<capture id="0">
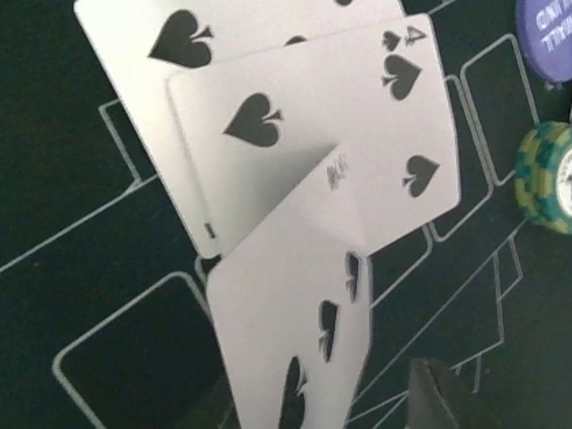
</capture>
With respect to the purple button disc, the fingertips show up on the left side of the frame.
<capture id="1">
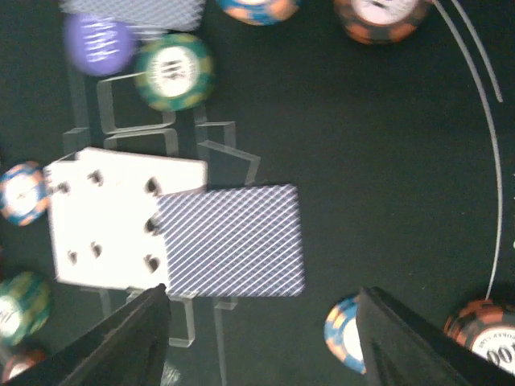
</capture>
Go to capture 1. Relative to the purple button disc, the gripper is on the right.
